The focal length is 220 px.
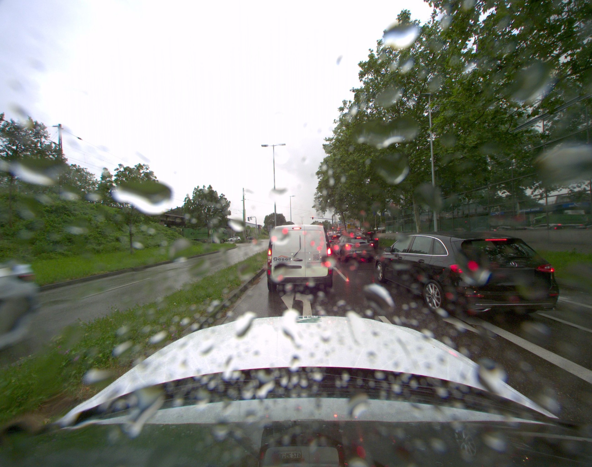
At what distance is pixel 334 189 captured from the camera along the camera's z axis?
105 feet

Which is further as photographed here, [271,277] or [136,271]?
[136,271]

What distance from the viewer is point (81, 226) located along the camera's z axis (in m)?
21.1

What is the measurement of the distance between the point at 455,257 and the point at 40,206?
101 feet

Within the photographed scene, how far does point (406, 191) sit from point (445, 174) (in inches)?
120

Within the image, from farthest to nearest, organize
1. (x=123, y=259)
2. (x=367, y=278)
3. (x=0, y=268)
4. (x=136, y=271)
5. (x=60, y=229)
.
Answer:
(x=60, y=229) → (x=123, y=259) → (x=136, y=271) → (x=367, y=278) → (x=0, y=268)

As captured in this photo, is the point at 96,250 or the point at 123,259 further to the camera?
the point at 96,250

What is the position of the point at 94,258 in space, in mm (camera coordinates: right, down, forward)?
(-14666, 1832, 15793)

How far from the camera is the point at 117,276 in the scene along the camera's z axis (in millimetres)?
11479

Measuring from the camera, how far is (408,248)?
5.33 metres

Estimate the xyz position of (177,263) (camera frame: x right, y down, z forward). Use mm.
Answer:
(-9617, 2454, 17376)

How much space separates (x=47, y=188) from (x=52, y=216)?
54.6 metres

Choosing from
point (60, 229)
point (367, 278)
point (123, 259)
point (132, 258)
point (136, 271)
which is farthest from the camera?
point (60, 229)

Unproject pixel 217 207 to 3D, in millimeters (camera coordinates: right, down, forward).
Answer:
(-11595, -3398, 30968)

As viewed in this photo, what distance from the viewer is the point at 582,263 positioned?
7.79 metres

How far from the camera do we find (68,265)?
445 centimetres

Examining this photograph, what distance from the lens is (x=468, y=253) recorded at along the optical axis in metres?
3.98

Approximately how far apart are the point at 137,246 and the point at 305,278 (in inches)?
930

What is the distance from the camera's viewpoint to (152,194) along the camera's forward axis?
1694cm

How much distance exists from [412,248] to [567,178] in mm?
29413

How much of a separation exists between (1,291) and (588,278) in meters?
12.6

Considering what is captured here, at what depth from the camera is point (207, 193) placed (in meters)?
33.0

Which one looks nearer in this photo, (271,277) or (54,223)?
(271,277)
